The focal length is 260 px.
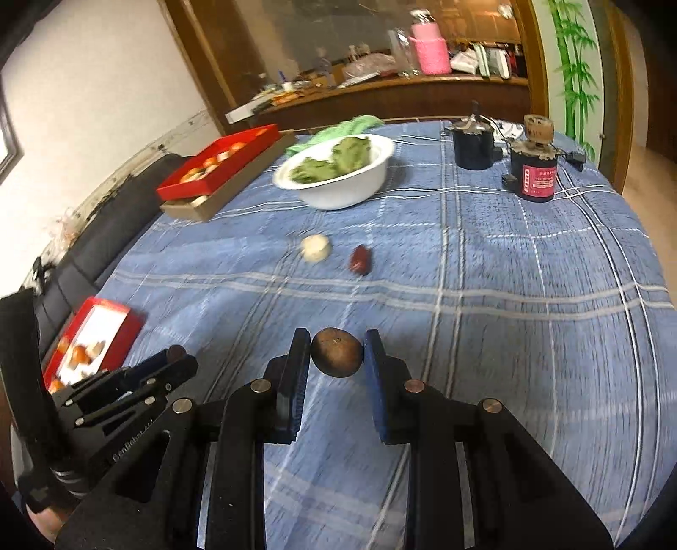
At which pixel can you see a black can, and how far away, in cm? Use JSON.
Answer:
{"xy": [472, 146], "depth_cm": 25.9}

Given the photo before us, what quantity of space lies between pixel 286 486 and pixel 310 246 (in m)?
0.201

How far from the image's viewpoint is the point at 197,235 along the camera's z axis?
0.388m

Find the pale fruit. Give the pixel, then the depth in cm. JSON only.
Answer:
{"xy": [315, 248], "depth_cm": 24.3}

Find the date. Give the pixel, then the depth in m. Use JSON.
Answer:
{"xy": [360, 260], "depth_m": 0.213}

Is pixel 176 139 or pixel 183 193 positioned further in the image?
pixel 176 139

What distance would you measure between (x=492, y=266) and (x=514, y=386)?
97 mm

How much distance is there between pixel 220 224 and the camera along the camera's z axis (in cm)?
38.4

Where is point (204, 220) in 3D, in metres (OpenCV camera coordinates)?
(-0.232, -0.099, 0.413)

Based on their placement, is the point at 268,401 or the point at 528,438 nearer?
the point at 528,438

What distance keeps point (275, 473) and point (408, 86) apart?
29.49 inches

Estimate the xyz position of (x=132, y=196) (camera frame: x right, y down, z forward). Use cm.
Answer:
(-103.6, -40.6, 98.6)

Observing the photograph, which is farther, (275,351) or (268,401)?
(275,351)

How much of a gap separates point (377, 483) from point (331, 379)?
75 mm

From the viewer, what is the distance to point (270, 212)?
1.142 feet

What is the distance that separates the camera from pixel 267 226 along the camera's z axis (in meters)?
0.324

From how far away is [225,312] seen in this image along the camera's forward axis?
0.239 m

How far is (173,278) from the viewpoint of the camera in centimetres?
32.2

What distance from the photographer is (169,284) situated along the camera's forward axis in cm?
31.4

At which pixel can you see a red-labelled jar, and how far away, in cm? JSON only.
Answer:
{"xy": [535, 174], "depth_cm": 19.0}

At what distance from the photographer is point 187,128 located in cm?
123.3

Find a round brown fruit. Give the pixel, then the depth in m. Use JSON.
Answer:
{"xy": [337, 351], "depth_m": 0.112}
